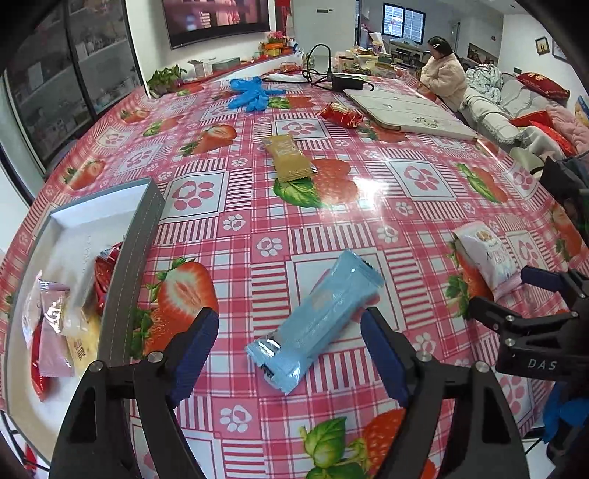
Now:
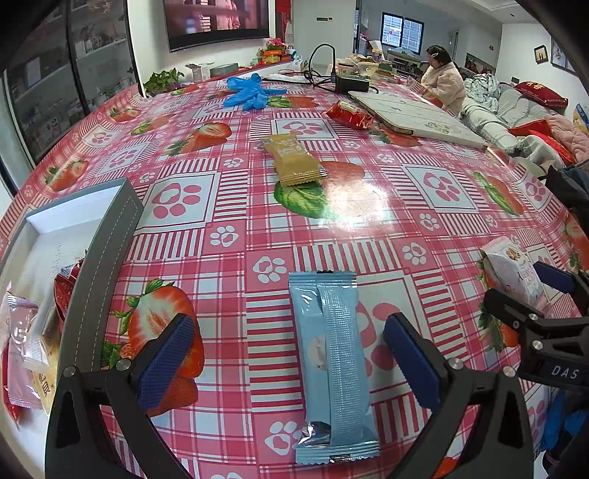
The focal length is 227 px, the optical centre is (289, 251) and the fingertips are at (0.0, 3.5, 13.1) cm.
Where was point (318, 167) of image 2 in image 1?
[310, 165]
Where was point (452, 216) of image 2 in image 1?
[428, 203]
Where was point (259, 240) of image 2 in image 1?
[261, 225]
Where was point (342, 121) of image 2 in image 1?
[335, 121]
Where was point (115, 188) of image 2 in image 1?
[141, 186]
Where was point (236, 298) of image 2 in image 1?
[243, 268]
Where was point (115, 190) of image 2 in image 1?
[142, 188]
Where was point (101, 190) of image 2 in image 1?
[127, 188]
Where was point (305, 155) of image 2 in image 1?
[299, 155]
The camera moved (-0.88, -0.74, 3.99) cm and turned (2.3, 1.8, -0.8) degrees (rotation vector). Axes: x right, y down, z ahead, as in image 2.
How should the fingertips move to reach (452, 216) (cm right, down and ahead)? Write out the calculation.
In image 1: (428, 203)
Lens distortion: too large to triangulate
Depth ≈ 15.9 cm
Right of the camera ≈ 14.3 cm
Down from the camera ≈ -3.1 cm
From the fingertips = (right, down, depth) − fingertips = (14.3, -3.1, 15.9) − (0.0, 3.5, 13.1) = (14.3, -6.6, 2.8) cm
Is that point where the fingertips would close? no
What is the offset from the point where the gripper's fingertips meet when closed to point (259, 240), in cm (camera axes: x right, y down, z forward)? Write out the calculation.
In image 1: (261, 225)
Lens distortion: small
With the camera's turn undone = (261, 225) rotated by (-2.3, -1.8, 0.8) degrees = (254, 234)
Shift in y = 234 − 240 = -6 px, too small to triangulate
Depth ≈ 14.3 cm
Right of the camera = (x − centre x) × depth ÷ focal length = (259 − 289) × 14.3 ÷ 227 = -1.9 cm
Down from the camera = (y − centre y) × depth ÷ focal length = (240 − 251) × 14.3 ÷ 227 = -0.7 cm
From the fingertips = (right, down, depth) − fingertips = (-1.9, -0.7, 14.3) − (0.0, 3.5, 13.1) = (-1.9, -4.2, 1.2) cm
Is that point where the fingertips would close? no
